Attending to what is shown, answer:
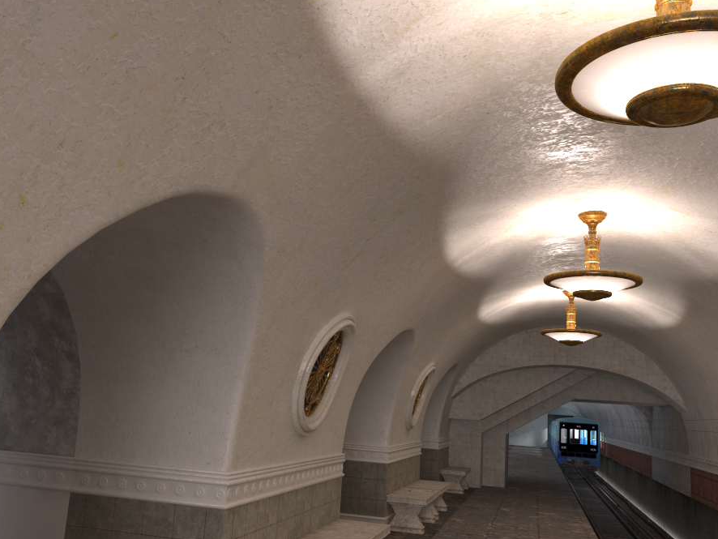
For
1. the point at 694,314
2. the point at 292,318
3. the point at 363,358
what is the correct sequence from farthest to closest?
1. the point at 694,314
2. the point at 363,358
3. the point at 292,318

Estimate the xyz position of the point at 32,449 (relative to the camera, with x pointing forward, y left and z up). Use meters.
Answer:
(5.61, 2.58, -1.42)

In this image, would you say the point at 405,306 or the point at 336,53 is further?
the point at 405,306

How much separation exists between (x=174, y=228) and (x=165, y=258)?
1.35 feet

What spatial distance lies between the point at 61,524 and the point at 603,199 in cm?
581

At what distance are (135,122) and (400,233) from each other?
3738 mm

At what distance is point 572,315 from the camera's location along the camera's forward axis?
1237 centimetres

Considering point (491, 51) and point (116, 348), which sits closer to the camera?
point (491, 51)

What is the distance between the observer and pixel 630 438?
2700 cm

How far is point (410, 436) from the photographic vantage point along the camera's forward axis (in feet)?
42.1

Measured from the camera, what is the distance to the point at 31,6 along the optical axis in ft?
7.44

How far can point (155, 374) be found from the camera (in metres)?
5.42

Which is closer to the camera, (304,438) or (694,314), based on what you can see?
(304,438)

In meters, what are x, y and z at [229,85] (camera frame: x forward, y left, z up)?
(3.28, 0.59, 0.84)

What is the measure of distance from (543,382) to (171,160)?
15.7 metres

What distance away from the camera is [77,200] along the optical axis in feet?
9.63

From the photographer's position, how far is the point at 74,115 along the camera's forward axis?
2.68 meters

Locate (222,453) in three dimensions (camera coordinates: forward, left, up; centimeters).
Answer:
(524, 100, -135)

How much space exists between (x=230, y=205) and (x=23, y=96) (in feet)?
5.74

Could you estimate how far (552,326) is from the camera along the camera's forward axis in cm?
1707

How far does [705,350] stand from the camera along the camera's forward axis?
39.6 feet

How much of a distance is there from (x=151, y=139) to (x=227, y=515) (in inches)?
123

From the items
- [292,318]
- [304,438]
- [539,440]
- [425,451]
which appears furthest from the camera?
[539,440]
